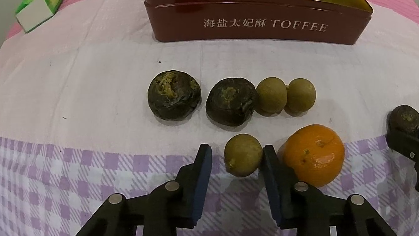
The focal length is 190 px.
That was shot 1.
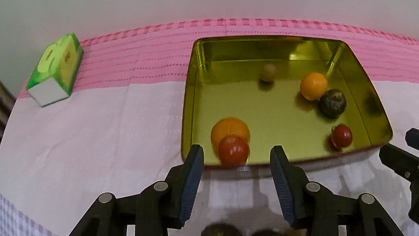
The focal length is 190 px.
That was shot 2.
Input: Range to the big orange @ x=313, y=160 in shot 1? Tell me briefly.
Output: 9.7 cm.
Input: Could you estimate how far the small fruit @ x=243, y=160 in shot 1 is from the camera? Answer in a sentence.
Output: It's roughly 10.6 cm from the lens.
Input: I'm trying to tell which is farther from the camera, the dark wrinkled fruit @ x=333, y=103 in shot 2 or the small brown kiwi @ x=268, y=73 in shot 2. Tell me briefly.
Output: Probably the small brown kiwi.
